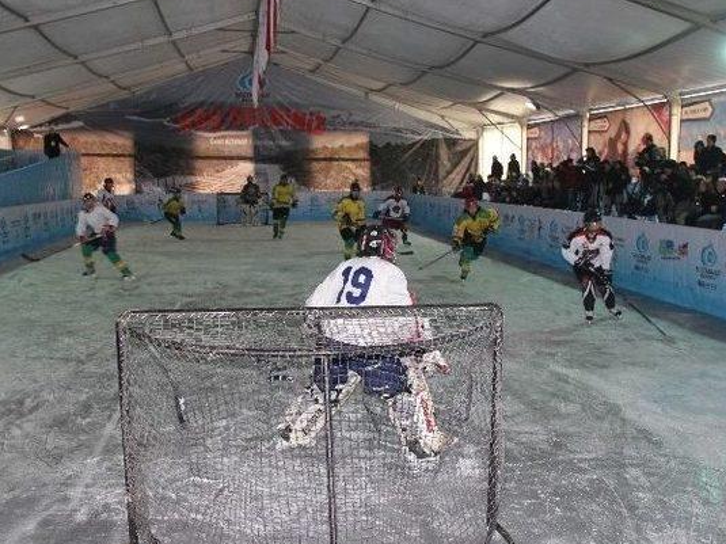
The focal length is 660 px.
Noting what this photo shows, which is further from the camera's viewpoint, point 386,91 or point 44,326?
point 386,91

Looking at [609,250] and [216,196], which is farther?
[216,196]

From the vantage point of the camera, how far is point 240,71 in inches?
1155

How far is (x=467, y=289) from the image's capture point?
1227 cm

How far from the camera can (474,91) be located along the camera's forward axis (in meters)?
22.5

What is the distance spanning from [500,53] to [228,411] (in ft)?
45.5

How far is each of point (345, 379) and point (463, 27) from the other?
42.5 ft

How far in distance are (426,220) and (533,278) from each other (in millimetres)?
12577

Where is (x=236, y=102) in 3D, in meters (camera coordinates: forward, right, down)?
(29.69, -5.71, -7.68)

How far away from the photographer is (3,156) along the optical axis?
21.7 meters

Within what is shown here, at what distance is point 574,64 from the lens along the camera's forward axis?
16069 millimetres

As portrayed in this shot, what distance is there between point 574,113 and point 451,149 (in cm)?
932

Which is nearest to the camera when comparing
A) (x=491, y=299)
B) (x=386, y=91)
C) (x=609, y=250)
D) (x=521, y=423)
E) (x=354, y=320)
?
(x=354, y=320)

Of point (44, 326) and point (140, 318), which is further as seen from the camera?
point (44, 326)

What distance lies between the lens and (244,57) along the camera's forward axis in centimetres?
2872

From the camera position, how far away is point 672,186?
13.1 metres

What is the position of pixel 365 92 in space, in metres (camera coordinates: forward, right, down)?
(29.11, 0.12, -7.94)

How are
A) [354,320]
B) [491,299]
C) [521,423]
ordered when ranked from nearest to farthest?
[354,320] → [521,423] → [491,299]

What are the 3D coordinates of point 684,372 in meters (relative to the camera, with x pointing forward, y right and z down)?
(7.11, 3.46, 1.08)

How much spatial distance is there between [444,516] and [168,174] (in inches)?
1076

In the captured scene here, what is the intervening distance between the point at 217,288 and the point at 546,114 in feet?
52.3

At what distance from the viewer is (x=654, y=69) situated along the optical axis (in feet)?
49.3

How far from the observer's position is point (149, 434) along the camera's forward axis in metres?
5.29
